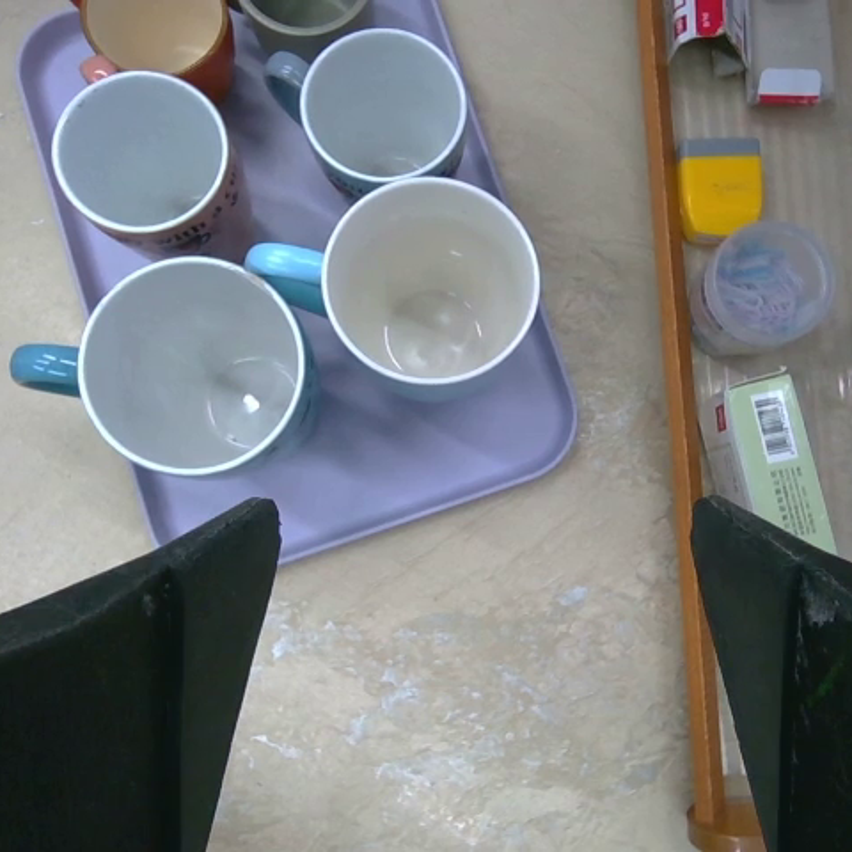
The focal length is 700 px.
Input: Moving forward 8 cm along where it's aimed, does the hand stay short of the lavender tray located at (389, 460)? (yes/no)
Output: yes
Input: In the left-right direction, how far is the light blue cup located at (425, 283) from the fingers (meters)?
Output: left 0.030 m
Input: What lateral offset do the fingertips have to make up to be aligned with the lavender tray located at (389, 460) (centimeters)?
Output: left 5.0 cm
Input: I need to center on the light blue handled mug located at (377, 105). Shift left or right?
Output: left
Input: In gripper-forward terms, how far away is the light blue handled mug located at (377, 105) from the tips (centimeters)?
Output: 23.7 cm
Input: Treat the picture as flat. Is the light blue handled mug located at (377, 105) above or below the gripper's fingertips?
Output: above
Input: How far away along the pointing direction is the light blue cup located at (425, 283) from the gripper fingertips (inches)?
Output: 7.6 in
